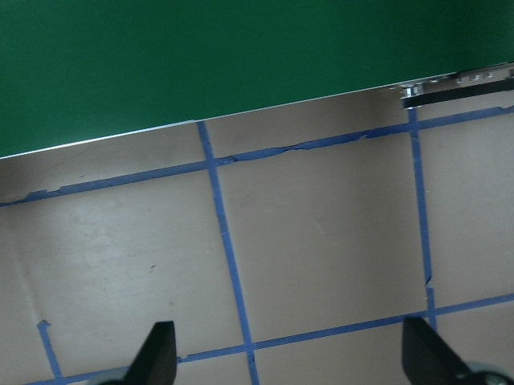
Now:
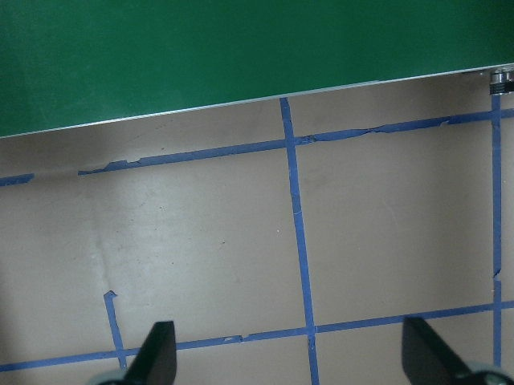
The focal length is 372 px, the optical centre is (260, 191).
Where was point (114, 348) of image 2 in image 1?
[53, 376]
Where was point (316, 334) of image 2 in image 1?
[255, 351]
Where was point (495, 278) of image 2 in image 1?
[428, 286]
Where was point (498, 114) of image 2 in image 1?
[415, 126]
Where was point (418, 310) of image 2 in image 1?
[354, 320]
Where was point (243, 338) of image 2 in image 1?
[182, 359]
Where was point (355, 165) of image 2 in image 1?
[278, 183]
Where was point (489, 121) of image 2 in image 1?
[407, 133]
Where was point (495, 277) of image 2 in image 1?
[427, 285]
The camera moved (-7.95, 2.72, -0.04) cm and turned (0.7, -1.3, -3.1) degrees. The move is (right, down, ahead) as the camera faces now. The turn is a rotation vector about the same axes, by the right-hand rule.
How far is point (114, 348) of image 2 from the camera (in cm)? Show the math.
Same point in image 1: (53, 376)
Lens distortion: small
Corrected for the turn = (53, 376) rotated by (-0.7, 1.3, 3.1) degrees = (53, 368)
Shift in x = 53 - 114 = -61 px
Pixels from centre = 53 - 260 = -207 px
Depth = (focal length * move right - pixels from centre * move ahead) / shift = (372 * (-7.95) - (-207) * (-0.04)) / (-61) = (-2957.4 - 8.28) / (-61) = -2965.68 / (-61) = 48.6 cm
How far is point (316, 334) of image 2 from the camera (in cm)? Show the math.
Same point in image 1: (255, 351)
Lens distortion: small
Corrected for the turn = (255, 351) rotated by (-0.7, 1.3, 3.1) degrees = (255, 356)
Shift in x = 255 - 316 = -61 px
Pixels from centre = 255 - 260 = -5 px
Depth = (focal length * move right - pixels from centre * move ahead) / shift = (372 * (-7.95) - (-5) * (-0.04)) / (-61) = (-2957.4 - 0.2) / (-61) = -2957.6 / (-61) = 48.5 cm
